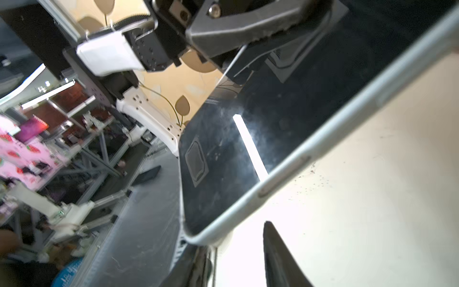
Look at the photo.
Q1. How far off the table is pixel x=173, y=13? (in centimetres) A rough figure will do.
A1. 37 centimetres

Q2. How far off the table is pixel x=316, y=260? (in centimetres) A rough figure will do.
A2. 0 centimetres

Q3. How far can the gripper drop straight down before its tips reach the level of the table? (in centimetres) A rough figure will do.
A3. 26 centimetres

